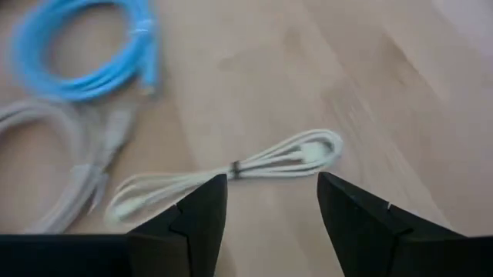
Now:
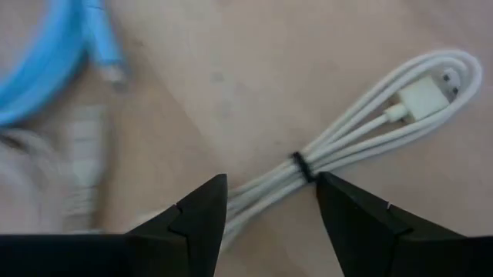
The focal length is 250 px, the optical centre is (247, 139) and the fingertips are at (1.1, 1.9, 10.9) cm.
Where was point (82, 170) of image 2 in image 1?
[112, 137]
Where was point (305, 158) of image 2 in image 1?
[240, 166]
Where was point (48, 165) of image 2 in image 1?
[94, 128]
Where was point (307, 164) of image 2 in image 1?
[239, 169]
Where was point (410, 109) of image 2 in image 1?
[304, 156]
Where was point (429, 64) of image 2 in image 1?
[317, 135]
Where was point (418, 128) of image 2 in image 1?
[305, 167]
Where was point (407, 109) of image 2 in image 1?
[302, 155]
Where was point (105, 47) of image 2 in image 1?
[150, 74]
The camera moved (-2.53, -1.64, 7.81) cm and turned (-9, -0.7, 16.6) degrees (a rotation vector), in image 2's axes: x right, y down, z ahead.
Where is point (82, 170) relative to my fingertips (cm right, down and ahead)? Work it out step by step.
Same point in image 1: (112, 137)
Lens distortion: small
Corrected for the turn = (112, 137) rotated by (9, 0.7, -16.6) degrees = (115, 136)
Shift in y = 136 - 170 = -34 px
Pixels from centre = 136 - 139 = -3 px
Depth = (focal length · move down - pixels from centre · move ahead) / shift = (250 · (-1.64) - (-3) · 7.81) / (-34) = (-410 - (-23.43)) / (-34) = -386.57 / (-34) = 11.4 cm
Right of the camera = (x - centre x) · depth / focal length = (82 - 247) · 11.4 / 250 = -7.5 cm
Down from the camera = (y - centre y) · depth / focal length = (170 - 139) · 11.4 / 250 = 1.4 cm
Offset = (right, down, depth) - fingertips = (-7.5, 1.4, 11.4) - (1.1, 1.9, 10.9) = (-8.6, -0.5, 0.5) cm
Between the fingers? no
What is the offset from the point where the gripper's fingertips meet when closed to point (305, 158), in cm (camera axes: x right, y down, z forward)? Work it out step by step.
Same point in image 1: (240, 166)
Lens distortion: small
Corrected for the turn = (240, 166) rotated by (9, 0.7, -16.6) degrees = (245, 128)
Shift in x = 245 - 305 = -60 px
Pixels from centre = 245 - 247 = -2 px
Depth = (focal length · move right - pixels from centre · move ahead) / shift = (250 · (-2.53) - (-2) · 7.81) / (-60) = (-632.5 - (-15.62)) / (-60) = -616.88 / (-60) = 10.3 cm
Right of the camera = (x - centre x) · depth / focal length = (305 - 247) · 10.3 / 250 = 2.4 cm
Down from the camera = (y - centre y) · depth / focal length = (158 - 139) · 10.3 / 250 = 0.8 cm
Offset = (right, down, depth) - fingertips = (2.4, 0.8, 10.3) - (1.1, 1.9, 10.9) = (1.3, -1.1, -0.6) cm
Between the fingers? maybe
